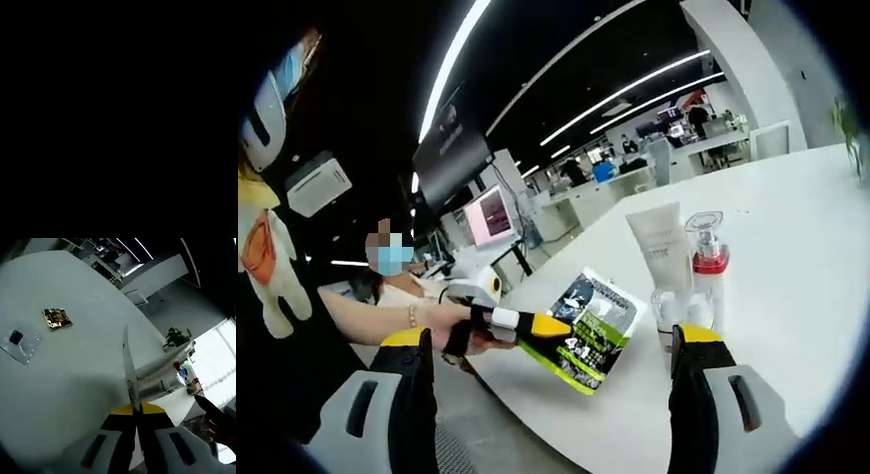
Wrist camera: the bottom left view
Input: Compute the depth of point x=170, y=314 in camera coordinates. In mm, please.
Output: 2621mm or so.
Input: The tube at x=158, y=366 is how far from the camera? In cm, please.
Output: Somewhere near 21.9cm.
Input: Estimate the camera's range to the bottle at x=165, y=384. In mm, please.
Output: Somewhere near 207mm.
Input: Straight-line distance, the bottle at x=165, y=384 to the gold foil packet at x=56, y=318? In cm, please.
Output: They're about 28.5cm apart.
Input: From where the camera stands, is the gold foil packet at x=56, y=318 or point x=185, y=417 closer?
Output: The gold foil packet at x=56, y=318, I think.
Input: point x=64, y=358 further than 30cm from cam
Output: no
